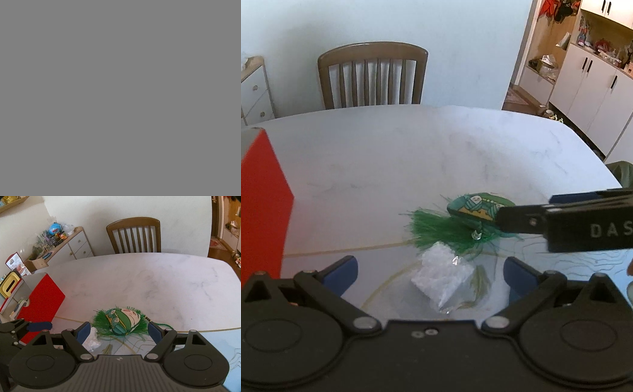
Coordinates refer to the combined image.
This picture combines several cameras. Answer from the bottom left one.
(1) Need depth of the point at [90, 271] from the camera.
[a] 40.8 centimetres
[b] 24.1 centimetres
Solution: [a]
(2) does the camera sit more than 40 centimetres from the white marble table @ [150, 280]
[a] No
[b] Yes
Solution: [a]
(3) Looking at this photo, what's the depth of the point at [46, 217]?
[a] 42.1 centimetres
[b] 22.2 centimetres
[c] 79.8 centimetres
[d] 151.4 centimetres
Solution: [c]
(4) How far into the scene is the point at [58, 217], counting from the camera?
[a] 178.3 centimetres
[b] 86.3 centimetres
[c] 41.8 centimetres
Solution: [b]
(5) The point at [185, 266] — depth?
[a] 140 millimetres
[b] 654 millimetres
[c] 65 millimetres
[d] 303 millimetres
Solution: [d]
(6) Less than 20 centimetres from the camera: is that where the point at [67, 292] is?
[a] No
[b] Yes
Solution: [a]
